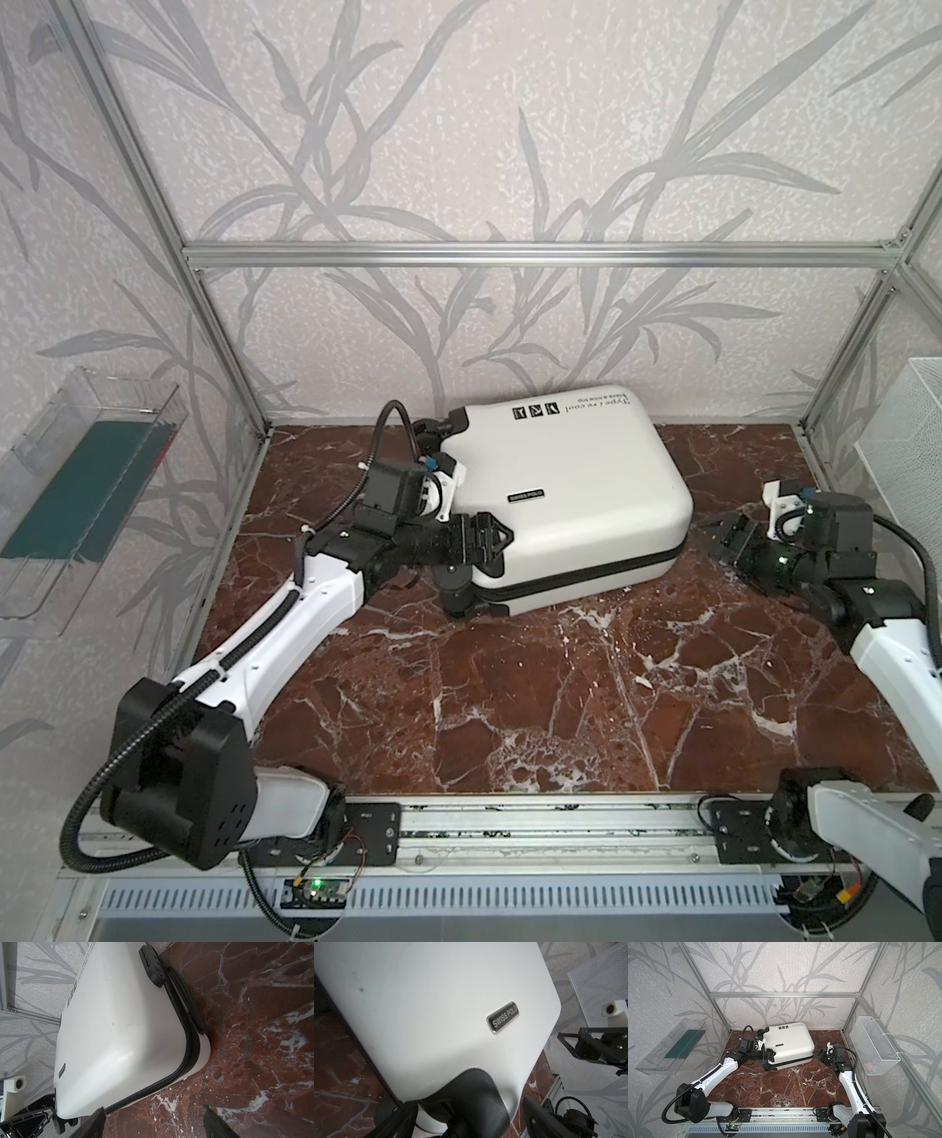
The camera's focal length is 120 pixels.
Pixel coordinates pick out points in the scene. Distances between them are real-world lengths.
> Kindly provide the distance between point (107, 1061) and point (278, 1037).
It comes to 25.9 centimetres.
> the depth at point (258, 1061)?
Approximately 21.3 centimetres.
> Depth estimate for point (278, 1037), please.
I'd say 20.2 centimetres.
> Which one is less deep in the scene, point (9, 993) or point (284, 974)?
It looks like point (284, 974) is nearer.
